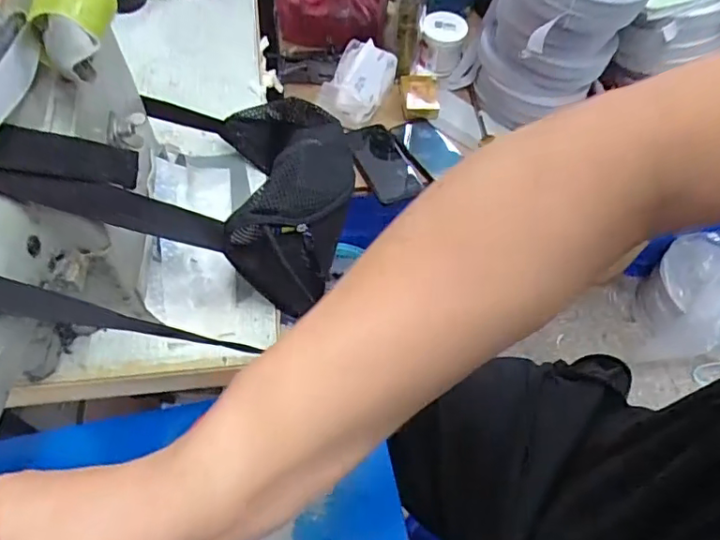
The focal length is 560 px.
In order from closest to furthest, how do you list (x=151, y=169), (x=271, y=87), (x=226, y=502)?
(x=226, y=502) → (x=151, y=169) → (x=271, y=87)

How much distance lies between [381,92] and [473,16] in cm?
29.5

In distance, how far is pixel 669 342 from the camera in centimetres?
115.2

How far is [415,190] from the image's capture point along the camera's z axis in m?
0.852

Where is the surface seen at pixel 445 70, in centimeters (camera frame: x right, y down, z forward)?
(15.1, -35.2, 98.3)

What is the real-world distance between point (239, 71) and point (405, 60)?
0.482 m

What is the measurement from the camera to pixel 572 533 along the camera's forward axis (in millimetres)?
370

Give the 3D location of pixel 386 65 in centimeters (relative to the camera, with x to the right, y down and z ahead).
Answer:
(4.4, -33.7, 91.5)

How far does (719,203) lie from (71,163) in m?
0.339

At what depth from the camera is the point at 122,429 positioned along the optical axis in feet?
1.557

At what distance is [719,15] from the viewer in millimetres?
814

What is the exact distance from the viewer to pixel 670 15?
2.690ft

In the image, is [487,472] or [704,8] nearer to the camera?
[487,472]

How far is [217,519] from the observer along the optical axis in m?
0.201

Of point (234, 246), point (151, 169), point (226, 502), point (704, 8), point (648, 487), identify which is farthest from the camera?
point (704, 8)

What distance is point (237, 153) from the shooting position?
0.541 meters

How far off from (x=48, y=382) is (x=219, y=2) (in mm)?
476

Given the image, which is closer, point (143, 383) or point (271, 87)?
point (143, 383)

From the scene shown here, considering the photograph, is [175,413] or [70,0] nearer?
[70,0]

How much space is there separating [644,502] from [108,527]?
0.265 meters

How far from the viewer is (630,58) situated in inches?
34.74

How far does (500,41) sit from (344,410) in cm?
73.4

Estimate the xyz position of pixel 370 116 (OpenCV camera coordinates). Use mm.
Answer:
(17, -245, 890)
